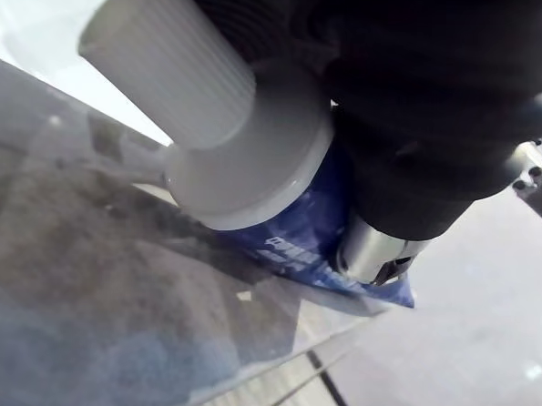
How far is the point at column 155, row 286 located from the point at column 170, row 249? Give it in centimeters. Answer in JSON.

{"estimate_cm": 1.5}

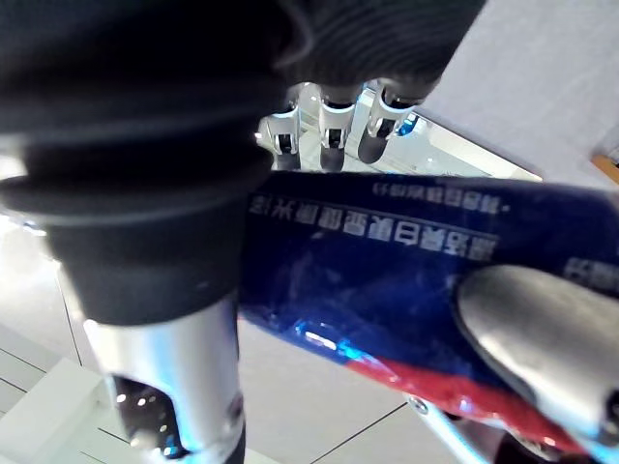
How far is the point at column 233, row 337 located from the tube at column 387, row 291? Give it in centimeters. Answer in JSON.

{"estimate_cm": 4.1}

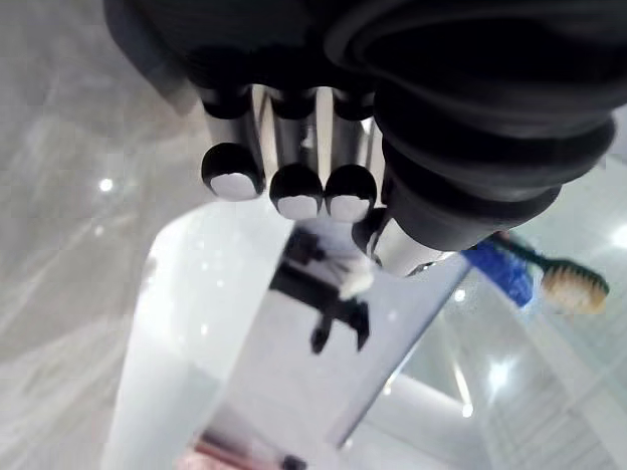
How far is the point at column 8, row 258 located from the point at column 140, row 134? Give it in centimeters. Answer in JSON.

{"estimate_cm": 7.8}

